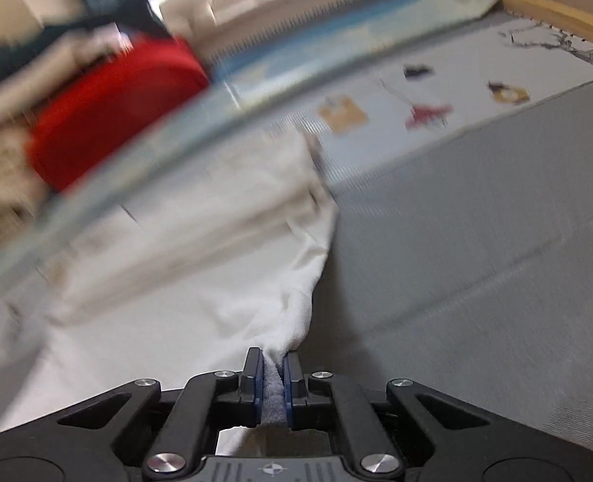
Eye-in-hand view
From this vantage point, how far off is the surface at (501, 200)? 320 millimetres
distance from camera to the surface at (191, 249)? 450 millimetres
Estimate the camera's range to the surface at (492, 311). 253 millimetres
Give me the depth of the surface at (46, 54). 852 millimetres
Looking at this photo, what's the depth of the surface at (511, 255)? 277 millimetres
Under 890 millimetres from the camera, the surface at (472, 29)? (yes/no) yes
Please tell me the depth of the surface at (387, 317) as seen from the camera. 291 millimetres
